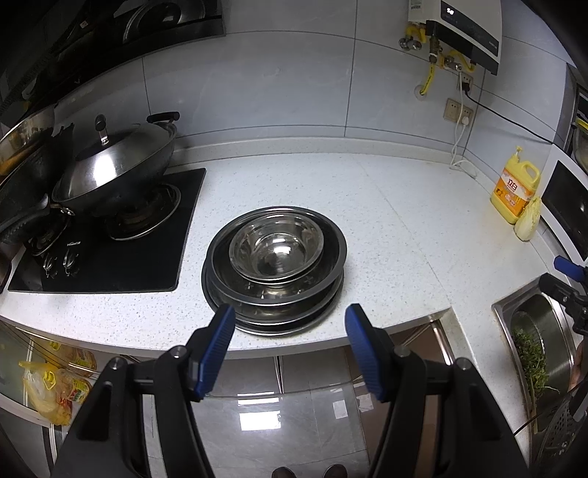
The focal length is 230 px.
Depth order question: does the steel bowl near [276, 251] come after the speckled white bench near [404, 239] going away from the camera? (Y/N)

N.

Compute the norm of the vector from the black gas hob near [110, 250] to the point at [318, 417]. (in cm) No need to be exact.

98 centimeters.

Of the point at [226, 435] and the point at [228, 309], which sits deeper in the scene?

The point at [226, 435].

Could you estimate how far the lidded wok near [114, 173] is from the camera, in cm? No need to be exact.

27 centimeters.

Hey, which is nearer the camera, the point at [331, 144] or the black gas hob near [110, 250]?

The black gas hob near [110, 250].

